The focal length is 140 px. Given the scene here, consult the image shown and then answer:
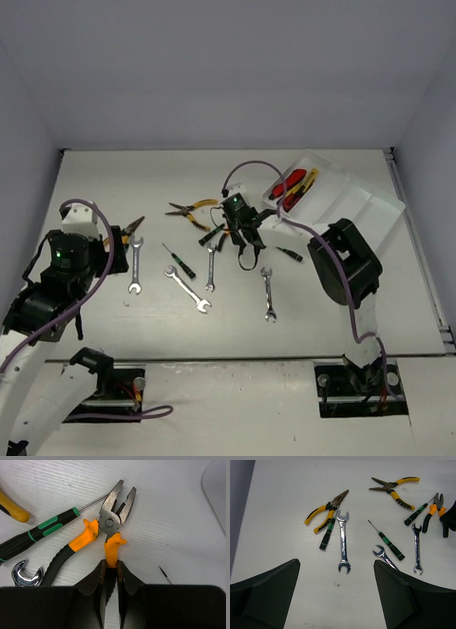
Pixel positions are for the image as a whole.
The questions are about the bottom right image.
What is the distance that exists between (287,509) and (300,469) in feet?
0.468

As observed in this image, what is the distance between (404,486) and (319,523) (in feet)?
0.953

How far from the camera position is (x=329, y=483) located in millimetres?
422

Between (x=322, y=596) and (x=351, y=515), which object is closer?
(x=322, y=596)

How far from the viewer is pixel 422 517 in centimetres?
40.7

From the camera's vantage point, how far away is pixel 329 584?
0.362 metres

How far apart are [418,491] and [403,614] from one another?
1.486 ft

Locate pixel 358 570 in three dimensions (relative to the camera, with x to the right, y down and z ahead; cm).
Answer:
(4.6, 6.3, 37.1)

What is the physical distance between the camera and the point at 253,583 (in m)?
0.080

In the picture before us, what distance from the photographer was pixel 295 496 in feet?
1.350

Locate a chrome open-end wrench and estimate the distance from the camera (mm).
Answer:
(343, 542), 384 mm

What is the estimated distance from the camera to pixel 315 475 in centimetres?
42.7

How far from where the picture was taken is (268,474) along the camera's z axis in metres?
0.425

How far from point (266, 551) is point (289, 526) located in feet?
0.307

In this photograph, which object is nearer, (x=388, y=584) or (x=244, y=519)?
(x=388, y=584)

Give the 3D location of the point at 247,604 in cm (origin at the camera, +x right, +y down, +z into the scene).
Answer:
(-4.8, 2.9, 6.9)

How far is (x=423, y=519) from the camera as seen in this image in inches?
15.97

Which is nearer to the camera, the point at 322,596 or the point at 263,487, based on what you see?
the point at 322,596
